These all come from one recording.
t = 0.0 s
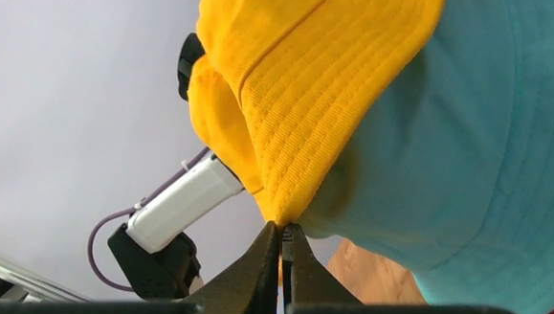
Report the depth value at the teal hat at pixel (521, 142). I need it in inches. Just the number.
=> 6.4
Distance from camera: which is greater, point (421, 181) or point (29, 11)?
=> point (29, 11)
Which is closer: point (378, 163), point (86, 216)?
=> point (378, 163)
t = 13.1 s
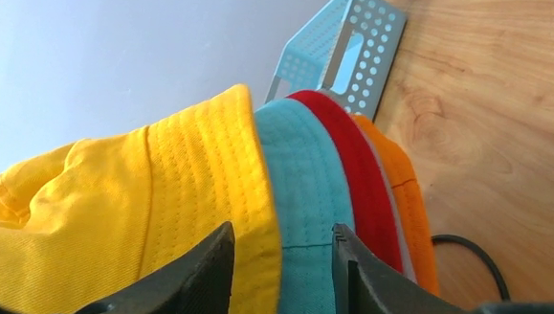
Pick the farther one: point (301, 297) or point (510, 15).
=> point (510, 15)
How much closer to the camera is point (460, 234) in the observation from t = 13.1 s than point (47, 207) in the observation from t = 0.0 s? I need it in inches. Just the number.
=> 27.5
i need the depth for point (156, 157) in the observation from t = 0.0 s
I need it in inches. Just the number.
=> 36.8
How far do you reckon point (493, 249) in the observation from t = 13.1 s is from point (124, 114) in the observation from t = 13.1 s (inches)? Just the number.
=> 29.1
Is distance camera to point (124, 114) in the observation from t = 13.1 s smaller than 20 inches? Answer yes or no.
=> no
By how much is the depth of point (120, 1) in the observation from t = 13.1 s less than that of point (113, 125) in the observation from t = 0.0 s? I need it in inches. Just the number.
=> 6.1
